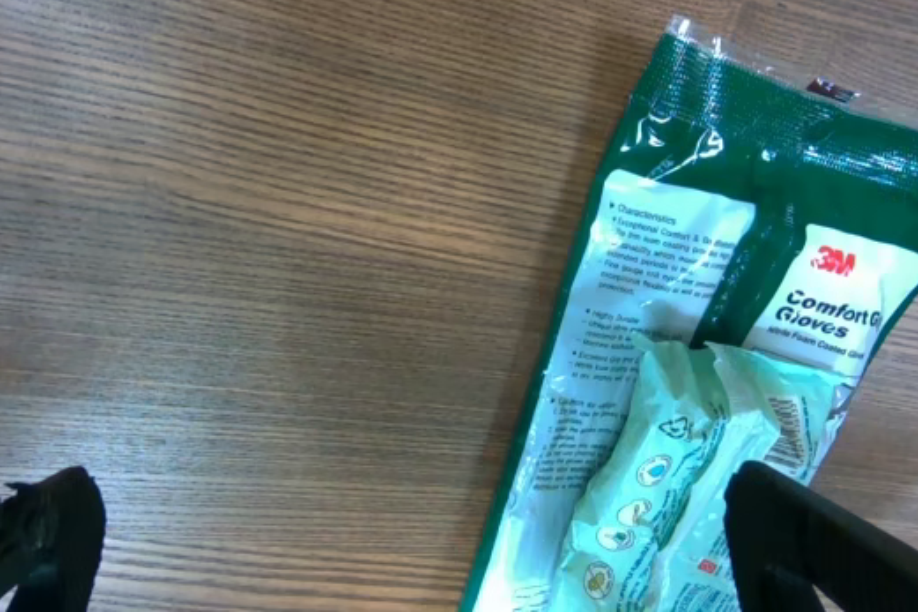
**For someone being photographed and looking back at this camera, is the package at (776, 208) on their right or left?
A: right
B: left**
B

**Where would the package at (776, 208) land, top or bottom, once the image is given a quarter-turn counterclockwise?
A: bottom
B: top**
B

